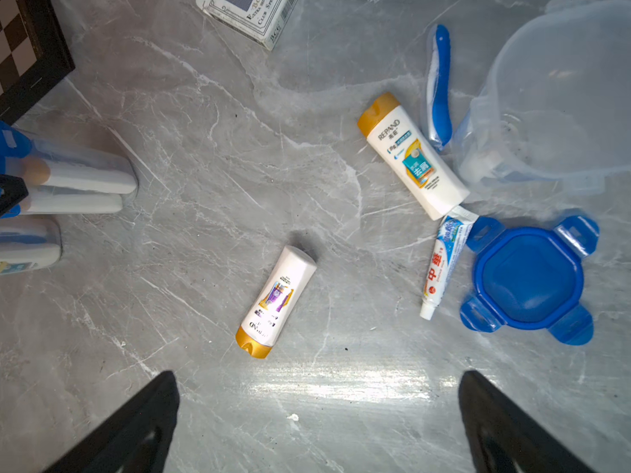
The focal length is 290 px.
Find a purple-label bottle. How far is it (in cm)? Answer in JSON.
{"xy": [276, 301], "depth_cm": 30.2}
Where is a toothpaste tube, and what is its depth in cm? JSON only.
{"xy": [444, 265], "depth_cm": 26.9}
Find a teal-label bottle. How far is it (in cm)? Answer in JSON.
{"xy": [414, 155], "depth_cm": 26.9}
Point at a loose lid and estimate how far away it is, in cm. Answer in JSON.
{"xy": [528, 278], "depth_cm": 25.9}
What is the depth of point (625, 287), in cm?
24.8
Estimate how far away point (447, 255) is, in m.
0.270
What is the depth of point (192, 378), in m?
0.362
